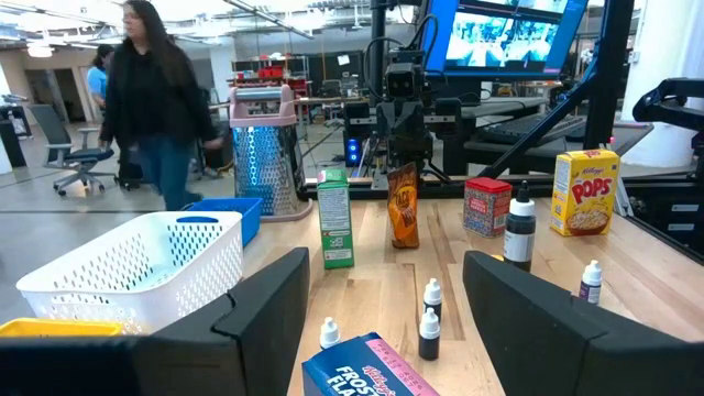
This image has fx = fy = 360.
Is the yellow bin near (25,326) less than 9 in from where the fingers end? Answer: no
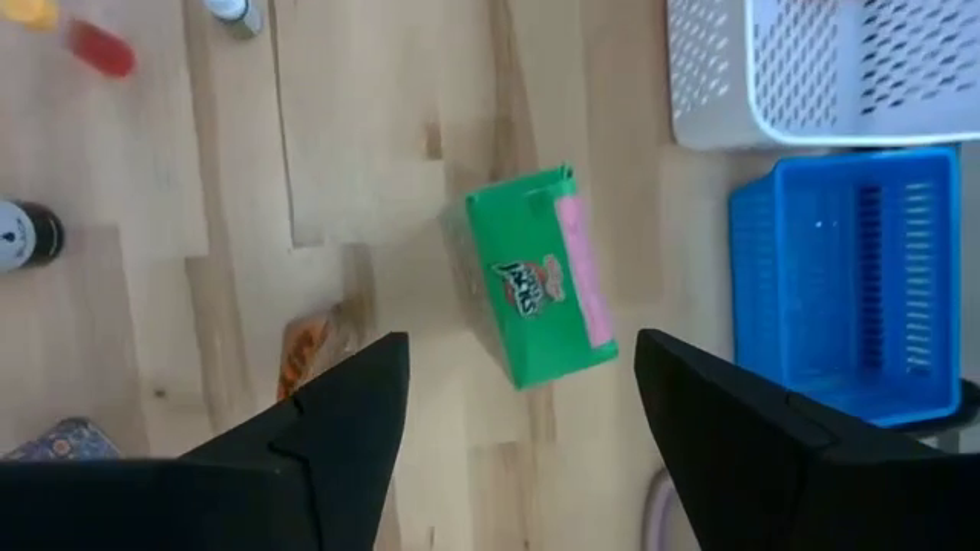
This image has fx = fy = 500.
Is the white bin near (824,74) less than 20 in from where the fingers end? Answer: yes
